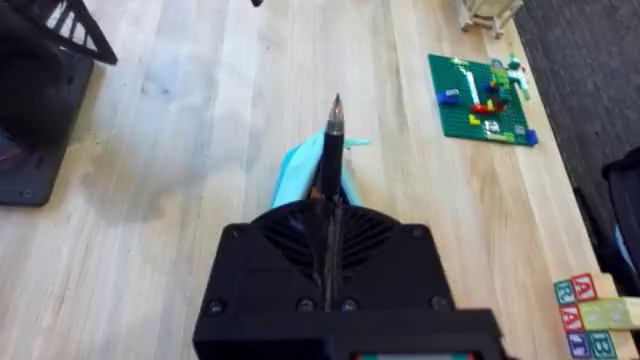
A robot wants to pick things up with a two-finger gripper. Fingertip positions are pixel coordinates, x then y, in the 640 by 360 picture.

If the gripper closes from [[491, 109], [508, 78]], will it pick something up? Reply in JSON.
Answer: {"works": false, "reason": "too_narrow"}

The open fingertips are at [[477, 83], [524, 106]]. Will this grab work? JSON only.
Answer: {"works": true}

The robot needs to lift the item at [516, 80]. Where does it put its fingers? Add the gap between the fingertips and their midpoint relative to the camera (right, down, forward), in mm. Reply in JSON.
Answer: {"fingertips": [[476, 79], [524, 102]], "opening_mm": 90, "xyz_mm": [292, -138, 606]}

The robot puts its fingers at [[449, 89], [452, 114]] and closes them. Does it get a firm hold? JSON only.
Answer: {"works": true}

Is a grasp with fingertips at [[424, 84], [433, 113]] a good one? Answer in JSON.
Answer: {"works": false, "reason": "misses"}

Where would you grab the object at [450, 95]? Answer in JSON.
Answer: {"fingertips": [[443, 87], [450, 115]]}

